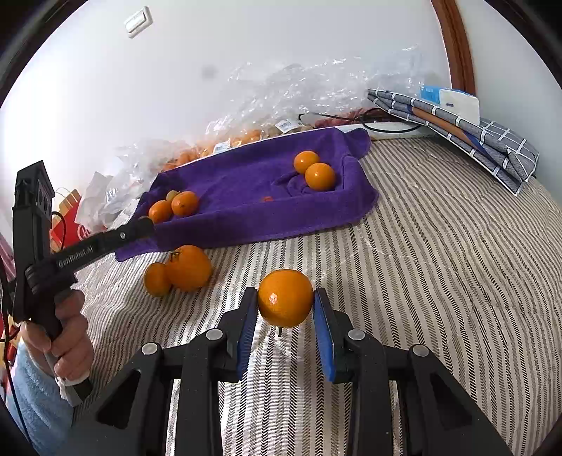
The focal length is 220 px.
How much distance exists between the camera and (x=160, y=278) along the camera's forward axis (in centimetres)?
18.5

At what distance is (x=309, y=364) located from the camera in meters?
0.115

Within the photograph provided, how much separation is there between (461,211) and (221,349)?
0.233m

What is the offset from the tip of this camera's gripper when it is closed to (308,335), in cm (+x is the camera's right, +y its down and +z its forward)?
(1.4, 2.7, 0.1)

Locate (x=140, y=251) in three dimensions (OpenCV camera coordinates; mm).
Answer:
(-209, 19, 263)

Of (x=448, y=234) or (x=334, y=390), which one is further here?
(x=448, y=234)

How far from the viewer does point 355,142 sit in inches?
11.72

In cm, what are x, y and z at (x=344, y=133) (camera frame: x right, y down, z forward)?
(9.2, -16.3, 30.0)

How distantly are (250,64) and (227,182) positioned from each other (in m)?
0.332

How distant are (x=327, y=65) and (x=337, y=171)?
0.321m

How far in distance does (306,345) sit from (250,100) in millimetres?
515

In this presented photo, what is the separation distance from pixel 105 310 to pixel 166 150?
0.393 meters

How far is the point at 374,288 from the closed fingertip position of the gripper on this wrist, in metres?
0.065

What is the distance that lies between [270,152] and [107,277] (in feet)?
1.137

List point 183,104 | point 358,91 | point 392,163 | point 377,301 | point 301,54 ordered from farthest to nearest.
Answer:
point 183,104, point 301,54, point 358,91, point 392,163, point 377,301

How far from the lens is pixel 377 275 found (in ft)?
0.492

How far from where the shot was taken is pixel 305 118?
0.412 metres

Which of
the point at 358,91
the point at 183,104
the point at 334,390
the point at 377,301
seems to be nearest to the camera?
the point at 334,390

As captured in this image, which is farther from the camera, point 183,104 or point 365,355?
point 183,104

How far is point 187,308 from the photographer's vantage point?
0.573 feet

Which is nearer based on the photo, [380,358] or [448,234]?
[380,358]

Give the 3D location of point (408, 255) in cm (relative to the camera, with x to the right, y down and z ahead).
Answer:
(9.8, 1.4, 15.3)

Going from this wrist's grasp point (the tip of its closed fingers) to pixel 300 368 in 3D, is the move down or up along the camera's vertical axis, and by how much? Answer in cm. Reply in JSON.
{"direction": "down", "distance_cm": 4.3}

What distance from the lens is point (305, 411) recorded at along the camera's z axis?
0.094 metres

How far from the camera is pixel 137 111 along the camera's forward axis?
450mm

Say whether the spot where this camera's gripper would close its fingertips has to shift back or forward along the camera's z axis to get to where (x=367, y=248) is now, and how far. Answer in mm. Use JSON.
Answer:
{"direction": "forward", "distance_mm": 42}

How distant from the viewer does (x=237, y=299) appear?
169 mm
